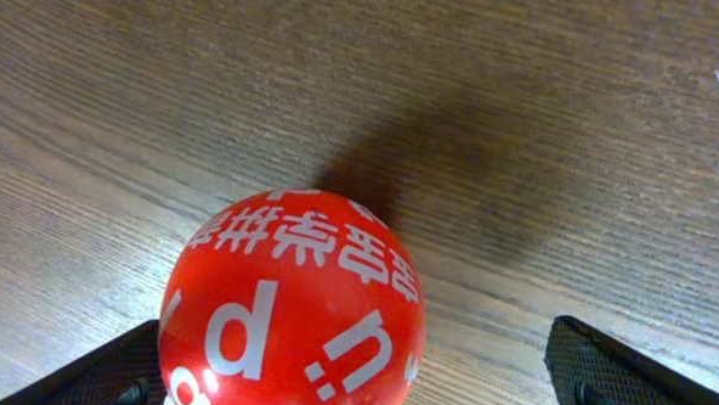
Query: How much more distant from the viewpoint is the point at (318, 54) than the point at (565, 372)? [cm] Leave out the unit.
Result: 3.5
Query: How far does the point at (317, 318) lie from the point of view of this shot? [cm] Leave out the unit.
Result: 7.4
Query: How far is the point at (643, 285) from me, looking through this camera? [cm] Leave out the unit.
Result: 10.9
